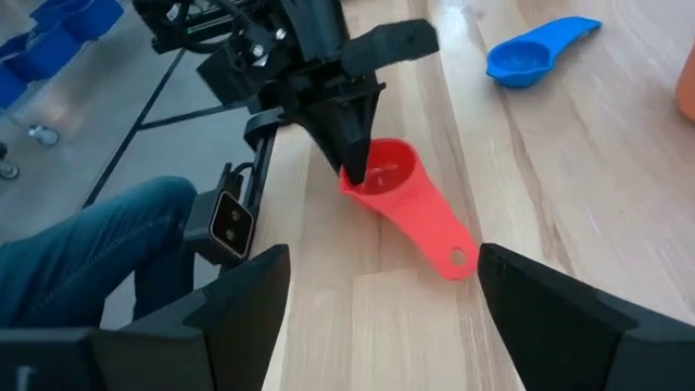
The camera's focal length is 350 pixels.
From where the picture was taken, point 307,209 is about 298 mm away.
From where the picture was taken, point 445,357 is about 201 mm away.
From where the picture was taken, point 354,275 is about 248 mm away.
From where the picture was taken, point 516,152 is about 270 mm away.
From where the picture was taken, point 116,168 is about 1845 mm away.
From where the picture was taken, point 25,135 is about 2370 mm away.
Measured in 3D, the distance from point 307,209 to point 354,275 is 77 mm.
